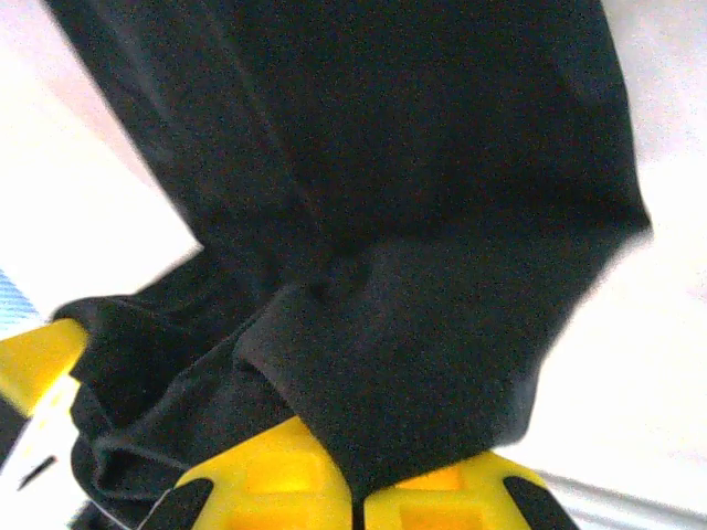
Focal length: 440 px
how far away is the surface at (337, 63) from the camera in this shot 16 cm.
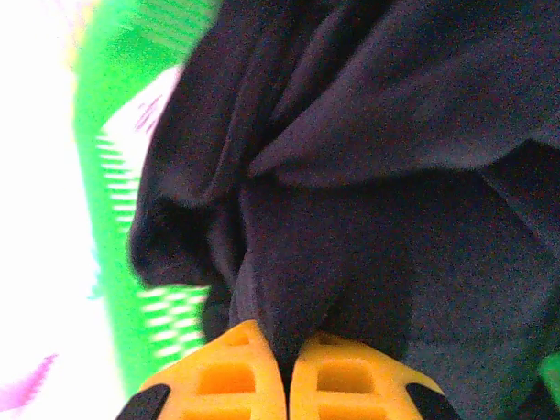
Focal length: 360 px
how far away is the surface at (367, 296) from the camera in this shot 8 cm.
